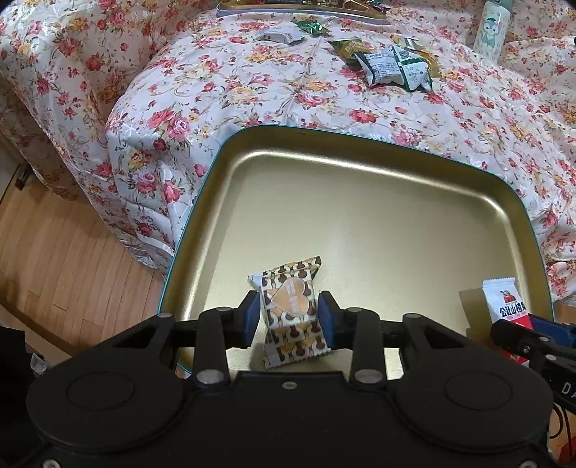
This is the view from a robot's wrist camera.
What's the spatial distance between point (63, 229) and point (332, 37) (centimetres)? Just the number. 114.8
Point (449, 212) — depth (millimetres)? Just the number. 230
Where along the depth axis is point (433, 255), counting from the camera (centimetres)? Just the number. 21.1
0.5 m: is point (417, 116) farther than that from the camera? No.
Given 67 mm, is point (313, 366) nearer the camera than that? No.
